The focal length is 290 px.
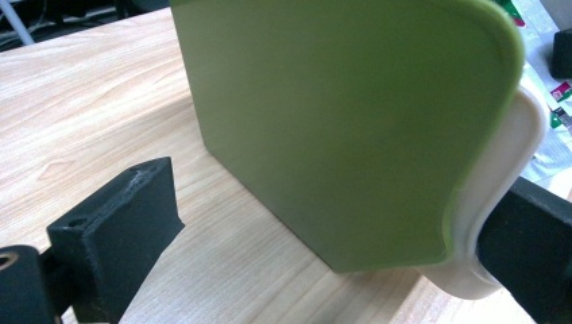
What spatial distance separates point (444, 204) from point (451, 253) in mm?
16

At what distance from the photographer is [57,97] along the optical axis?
0.235 m

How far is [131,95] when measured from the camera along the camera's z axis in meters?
0.239

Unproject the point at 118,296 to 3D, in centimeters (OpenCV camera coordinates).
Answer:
(-3.8, 3.0, 6.6)

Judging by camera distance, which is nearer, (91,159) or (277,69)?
(277,69)

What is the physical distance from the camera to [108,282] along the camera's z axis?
0.063 m

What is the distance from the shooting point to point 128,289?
6.9 centimetres

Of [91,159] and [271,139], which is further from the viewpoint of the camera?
[91,159]

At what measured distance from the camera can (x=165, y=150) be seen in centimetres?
19.9

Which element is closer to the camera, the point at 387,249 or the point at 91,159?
the point at 387,249

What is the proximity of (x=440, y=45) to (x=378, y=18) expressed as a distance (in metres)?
0.015

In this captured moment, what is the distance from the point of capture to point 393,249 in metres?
0.100

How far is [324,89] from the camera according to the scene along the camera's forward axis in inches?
3.44

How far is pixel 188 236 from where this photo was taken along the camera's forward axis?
0.158 metres

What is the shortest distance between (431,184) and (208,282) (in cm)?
11.4

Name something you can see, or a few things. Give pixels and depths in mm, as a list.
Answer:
- green box [337, 122]: 90 mm
- white tray [513, 155]: 58 mm

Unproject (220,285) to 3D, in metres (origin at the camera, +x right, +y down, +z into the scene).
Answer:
(-0.032, 0.060, 0.141)

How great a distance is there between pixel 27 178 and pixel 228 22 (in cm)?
16.9
